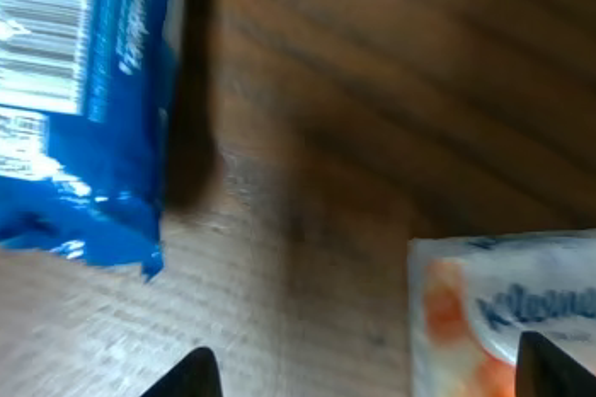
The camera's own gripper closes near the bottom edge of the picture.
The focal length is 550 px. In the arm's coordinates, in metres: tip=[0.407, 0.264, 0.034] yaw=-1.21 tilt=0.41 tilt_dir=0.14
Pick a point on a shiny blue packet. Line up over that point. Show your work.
Shiny blue packet: pixel (31, 23)
Where the gripper would land: (339, 329)
Gap right in the picture ≈ -0.053 m
Gap up in the picture ≈ 0.062 m
Picture right, in the arm's axes = (cos(yaw), sin(yaw)) = (cos(-1.21), sin(-1.21)) = (0.353, -0.936)
Picture up, in the arm's axes = (-sin(yaw), cos(yaw)) = (0.936, 0.353)
Move = gap right · picture right + gap up · picture up = -0.053 · (0.353, -0.936) + 0.062 · (0.936, 0.353) = (0.039, 0.071) m
Goal = tip + move = (0.407, 0.264) + (0.039, 0.071) = (0.446, 0.335) m
Length of the move = √(0.039² + 0.071²) = 0.081 m
Lined up before the move (within 0.02 m)? 0.081 ≥ 0.02, so no
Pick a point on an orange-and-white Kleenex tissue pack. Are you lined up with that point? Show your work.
Orange-and-white Kleenex tissue pack: pixel (576, 285)
Where the gripper would land: (339, 329)
Gap right in the picture ≈ 0.048 m
Gap up in the picture ≈ 0.014 m
Picture right, in the arm's axes = (cos(yaw), sin(yaw)) = (cos(-1.21), sin(-1.21)) = (0.353, -0.936)
Picture up, in the arm's axes = (-sin(yaw), cos(yaw)) = (0.936, 0.353)
Move = gap right · picture right + gap up · picture up = 0.048 · (0.353, -0.936) + 0.014 · (0.936, 0.353) = (0.030, -0.040) m
Goal = tip + move = (0.407, 0.264) + (0.030, -0.040) = (0.437, 0.224) m
Length of the move = √(0.030² + (-0.040)²) = 0.050 m
Lined up (within 0.02 m)? 0.050 ≥ 0.02, so no
